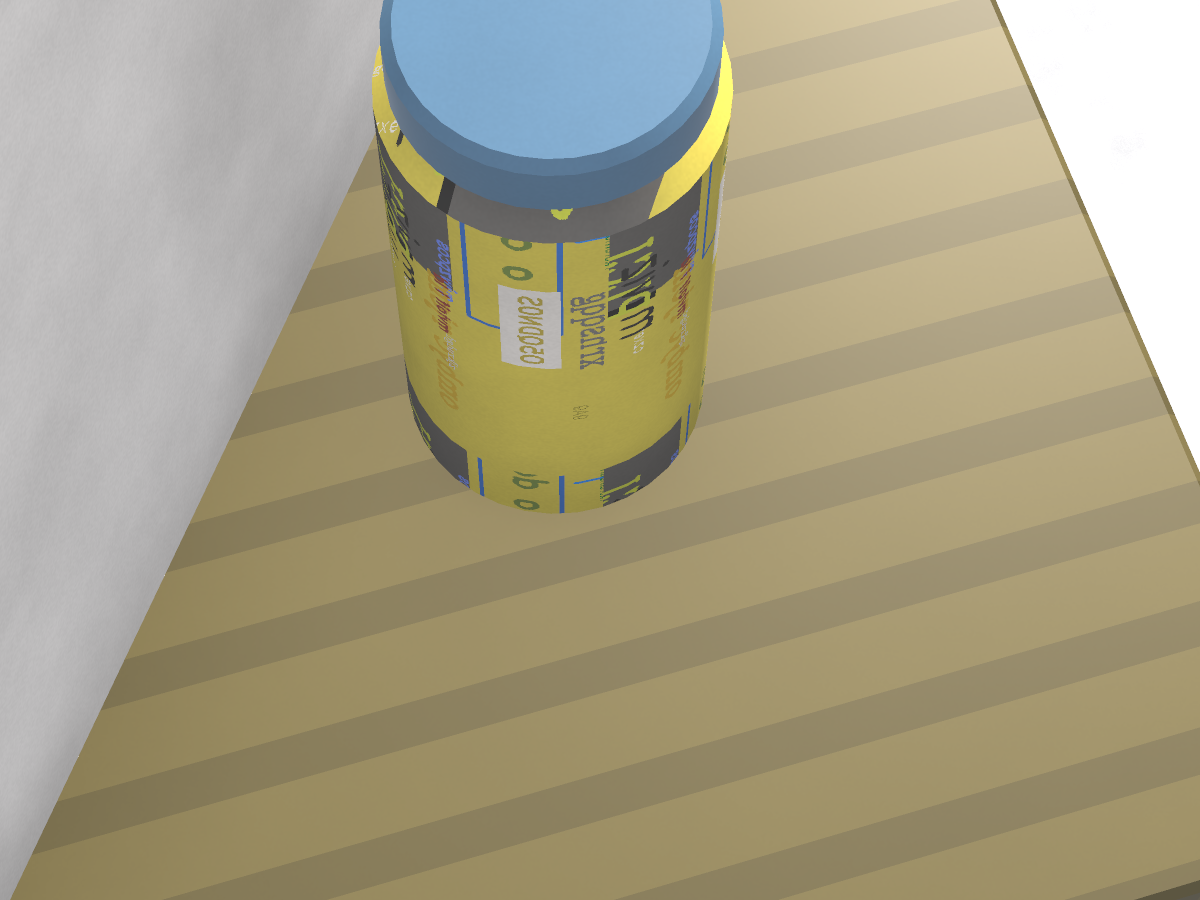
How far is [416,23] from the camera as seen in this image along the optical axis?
0.449 meters

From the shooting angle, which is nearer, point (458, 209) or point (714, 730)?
point (458, 209)

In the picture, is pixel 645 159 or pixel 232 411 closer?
pixel 645 159

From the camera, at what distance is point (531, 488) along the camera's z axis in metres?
0.549

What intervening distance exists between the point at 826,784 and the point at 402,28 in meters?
0.182

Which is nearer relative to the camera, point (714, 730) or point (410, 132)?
point (410, 132)

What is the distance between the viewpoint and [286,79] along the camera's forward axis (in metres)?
0.527

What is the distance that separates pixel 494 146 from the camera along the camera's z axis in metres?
0.440

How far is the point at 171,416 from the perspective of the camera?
1.730ft

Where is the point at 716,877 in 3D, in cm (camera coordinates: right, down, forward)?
(2.3, 8.4, 53.4)

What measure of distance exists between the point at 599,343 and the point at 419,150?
0.058m

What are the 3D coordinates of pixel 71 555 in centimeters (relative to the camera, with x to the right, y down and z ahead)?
(-9.7, 1.9, 49.7)

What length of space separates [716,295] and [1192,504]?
110mm

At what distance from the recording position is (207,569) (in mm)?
560

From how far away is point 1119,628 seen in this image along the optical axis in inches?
21.90

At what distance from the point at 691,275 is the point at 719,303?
95 millimetres

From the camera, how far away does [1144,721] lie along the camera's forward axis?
54.8cm
